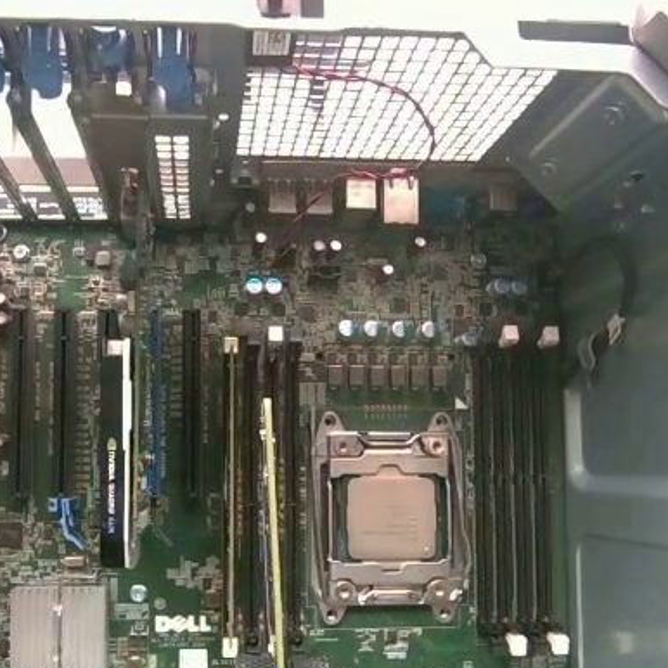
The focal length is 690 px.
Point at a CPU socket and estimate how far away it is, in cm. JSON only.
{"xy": [388, 535], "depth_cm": 33.0}
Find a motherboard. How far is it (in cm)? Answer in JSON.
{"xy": [54, 630], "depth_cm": 31.6}
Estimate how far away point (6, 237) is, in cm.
33.6
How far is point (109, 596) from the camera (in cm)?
32.8
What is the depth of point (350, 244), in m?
0.344
